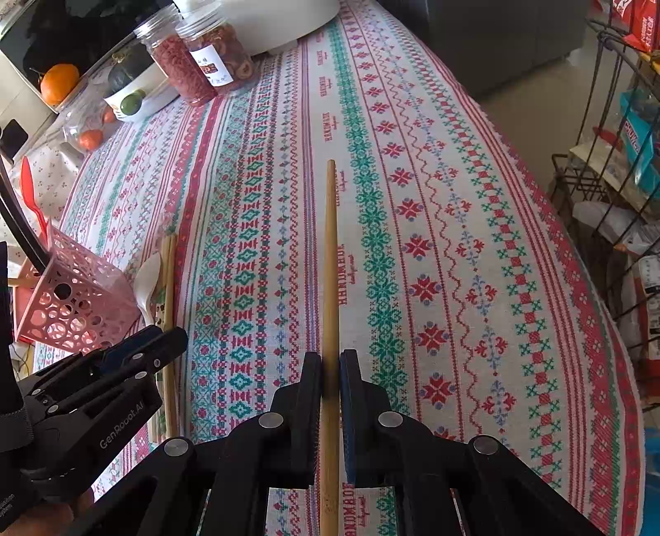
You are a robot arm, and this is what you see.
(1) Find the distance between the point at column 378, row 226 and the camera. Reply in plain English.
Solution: The estimated depth of the point at column 378, row 226 from the camera is 196 millimetres.
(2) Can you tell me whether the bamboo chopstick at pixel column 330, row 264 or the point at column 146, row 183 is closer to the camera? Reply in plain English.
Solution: Of the bamboo chopstick at pixel column 330, row 264 and the point at column 146, row 183, the one in front from the camera's view is the bamboo chopstick at pixel column 330, row 264.
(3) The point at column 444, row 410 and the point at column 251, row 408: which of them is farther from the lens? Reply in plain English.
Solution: For the point at column 444, row 410 versus the point at column 251, row 408, the deeper object is the point at column 251, row 408.
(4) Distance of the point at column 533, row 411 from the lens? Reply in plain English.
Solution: The point at column 533, row 411 lies at roughly 122 millimetres from the camera.
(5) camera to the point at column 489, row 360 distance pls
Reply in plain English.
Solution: From the lens, the point at column 489, row 360 is about 141 millimetres away.
